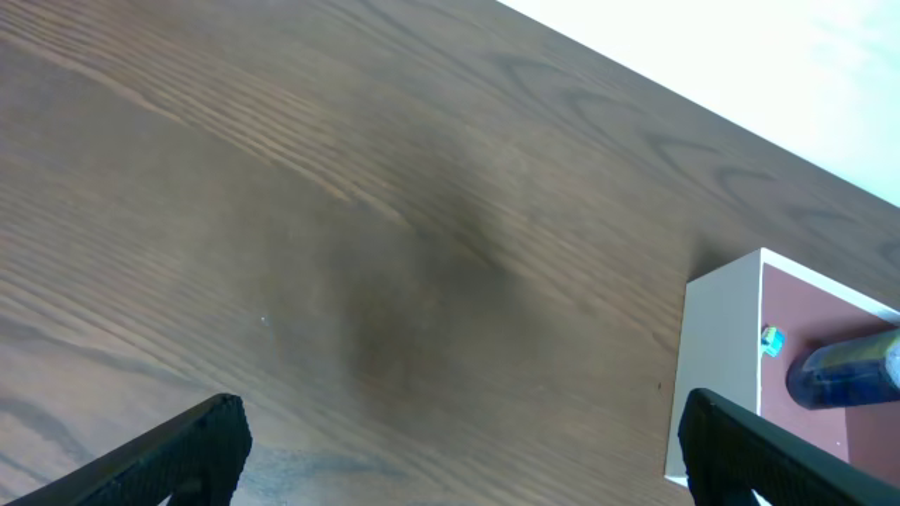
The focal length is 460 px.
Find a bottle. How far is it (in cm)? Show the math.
Pixel: (845, 377)
Edge pixels: (841, 342), (849, 405)
Size in the image = √((849 − 841)² + (405 − 342)²) = 64 px
Real size ≈ 5.4 cm
Depth = focal length × real size / size in the image = 460 × 5.4 / 64 = 38.8 cm
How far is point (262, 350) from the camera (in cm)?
33.6
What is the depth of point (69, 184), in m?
0.347
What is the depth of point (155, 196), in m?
0.360
